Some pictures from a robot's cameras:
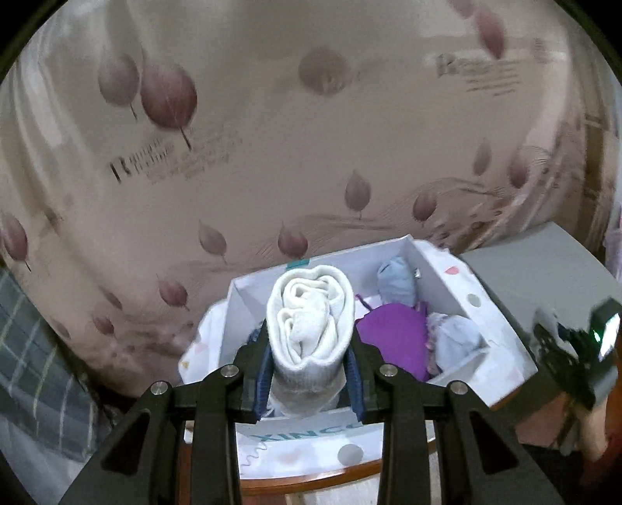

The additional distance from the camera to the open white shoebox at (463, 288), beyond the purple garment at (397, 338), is 0.151m.
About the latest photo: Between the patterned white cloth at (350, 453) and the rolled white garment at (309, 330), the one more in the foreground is the rolled white garment.
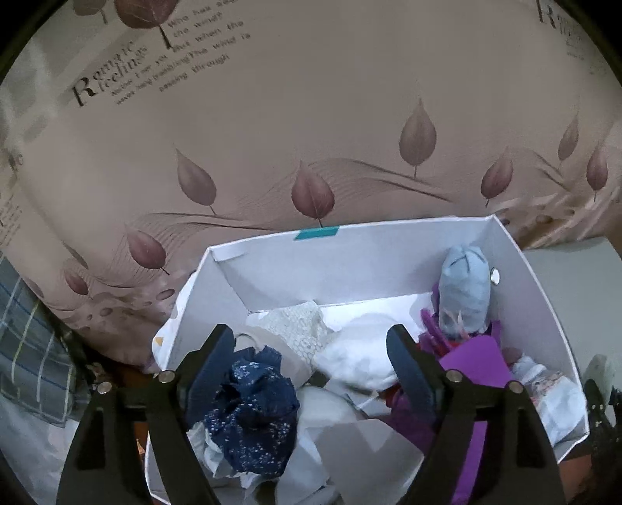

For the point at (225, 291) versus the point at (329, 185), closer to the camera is the point at (225, 291).
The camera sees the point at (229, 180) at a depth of 0.292m.
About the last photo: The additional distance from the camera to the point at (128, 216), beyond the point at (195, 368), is 0.213m.
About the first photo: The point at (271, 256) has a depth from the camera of 0.504m.
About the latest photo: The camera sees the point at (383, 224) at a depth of 0.202m.
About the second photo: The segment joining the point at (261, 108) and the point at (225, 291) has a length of 0.206m.
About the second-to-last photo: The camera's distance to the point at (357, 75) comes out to 0.278m.
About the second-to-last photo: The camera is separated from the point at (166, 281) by 0.456m.
